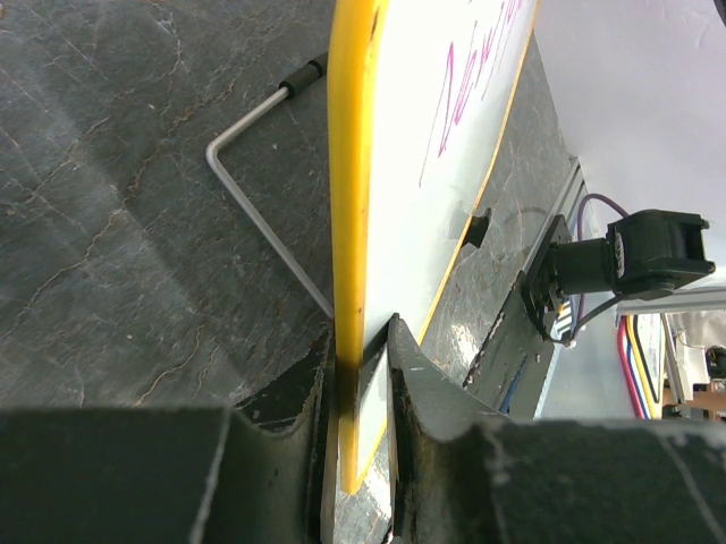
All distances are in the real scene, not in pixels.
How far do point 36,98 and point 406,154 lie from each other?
0.135 m

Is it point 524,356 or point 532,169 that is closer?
point 524,356

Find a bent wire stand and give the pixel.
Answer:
(246,204)

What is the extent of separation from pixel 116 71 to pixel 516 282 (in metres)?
0.394

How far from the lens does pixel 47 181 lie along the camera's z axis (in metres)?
0.147

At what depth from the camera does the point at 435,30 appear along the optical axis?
0.086 m

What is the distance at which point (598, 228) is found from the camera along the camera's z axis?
79.6 centimetres

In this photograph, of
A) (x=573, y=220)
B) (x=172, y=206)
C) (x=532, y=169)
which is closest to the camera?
(x=172, y=206)

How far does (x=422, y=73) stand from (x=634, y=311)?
0.889 meters

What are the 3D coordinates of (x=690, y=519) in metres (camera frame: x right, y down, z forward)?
(0.022, 0.017, 0.030)

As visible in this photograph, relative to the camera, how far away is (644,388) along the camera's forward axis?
872mm

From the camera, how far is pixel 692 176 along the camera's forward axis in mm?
678

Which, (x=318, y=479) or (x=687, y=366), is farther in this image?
(x=687, y=366)

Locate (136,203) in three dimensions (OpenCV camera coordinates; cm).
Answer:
(-8.9, -2.7, 16.9)

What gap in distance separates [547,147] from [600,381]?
0.363 meters

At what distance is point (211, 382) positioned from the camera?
0.184 meters

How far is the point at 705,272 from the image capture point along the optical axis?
0.415 meters

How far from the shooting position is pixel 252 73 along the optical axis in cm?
22.2
